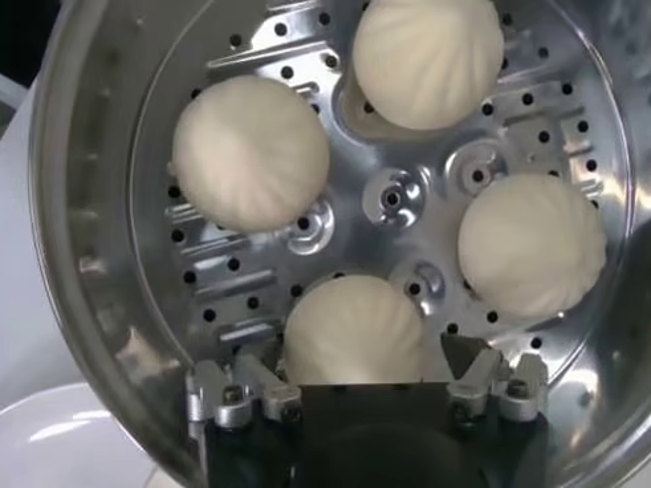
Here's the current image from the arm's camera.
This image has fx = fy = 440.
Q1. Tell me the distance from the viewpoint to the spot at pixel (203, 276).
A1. Approximately 24.1 centimetres.

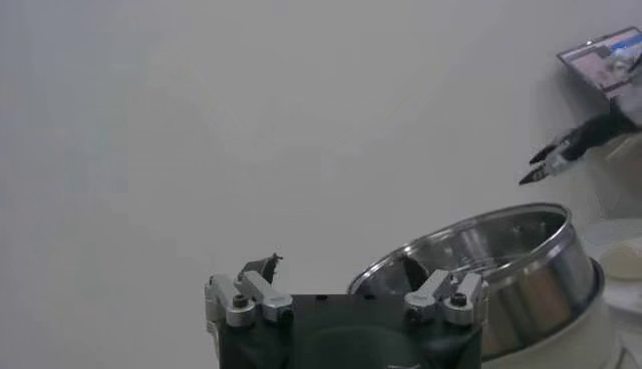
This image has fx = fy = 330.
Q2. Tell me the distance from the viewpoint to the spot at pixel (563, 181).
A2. Approximately 92.7 centimetres.

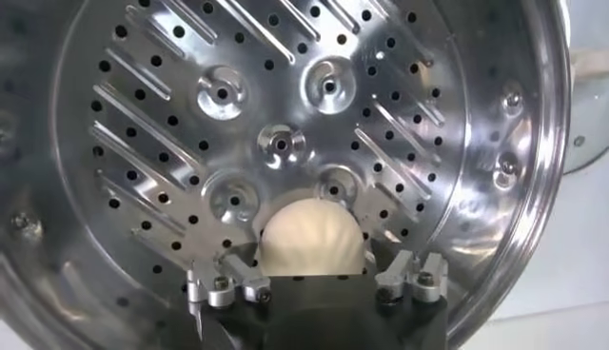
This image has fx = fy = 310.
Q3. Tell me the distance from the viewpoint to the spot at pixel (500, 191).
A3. Approximately 21.1 centimetres.

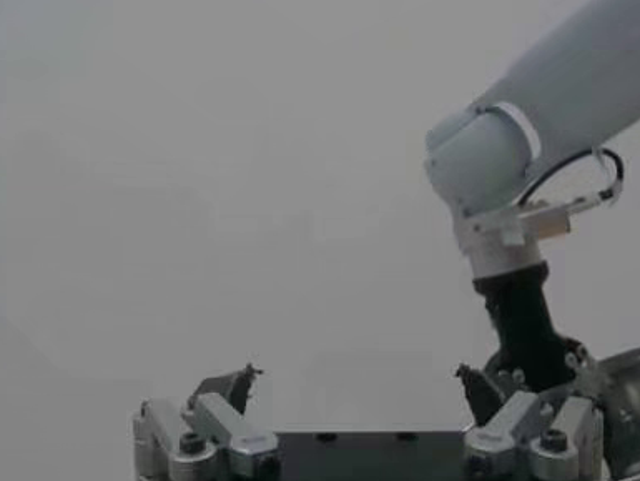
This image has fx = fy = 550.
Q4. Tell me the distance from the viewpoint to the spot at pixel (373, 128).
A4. Approximately 79.4 centimetres.

